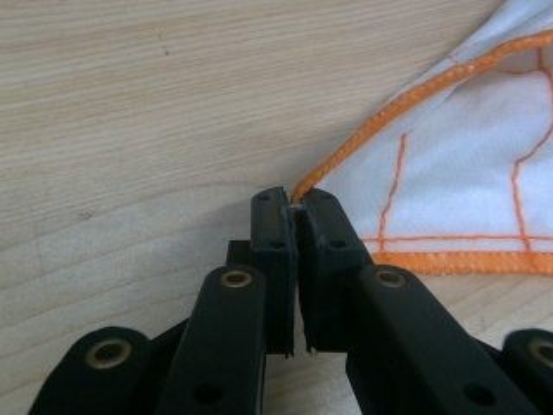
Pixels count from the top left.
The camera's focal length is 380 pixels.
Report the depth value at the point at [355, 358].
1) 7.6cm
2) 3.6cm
1) 7.6cm
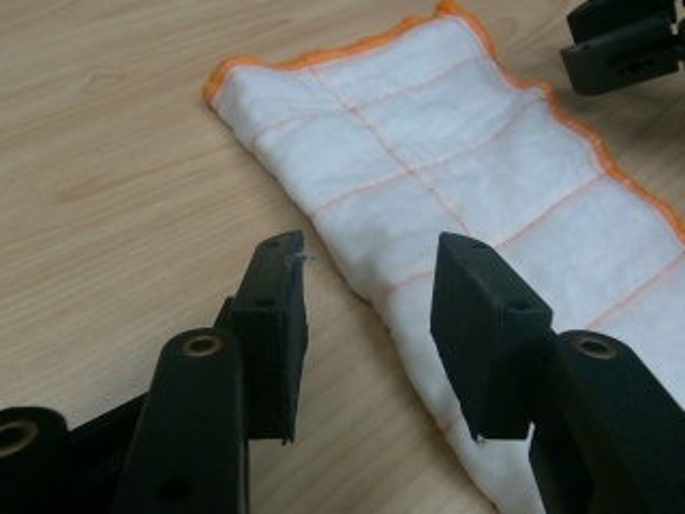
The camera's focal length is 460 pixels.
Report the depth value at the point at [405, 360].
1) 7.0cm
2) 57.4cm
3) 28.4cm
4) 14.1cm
4) 14.1cm
